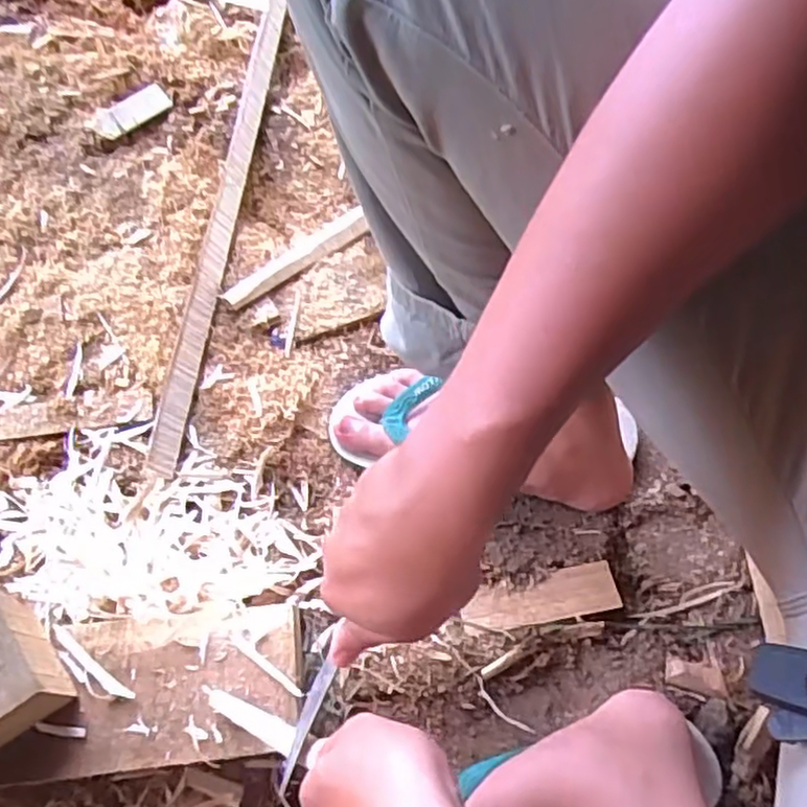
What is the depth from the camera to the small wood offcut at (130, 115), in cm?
69.5
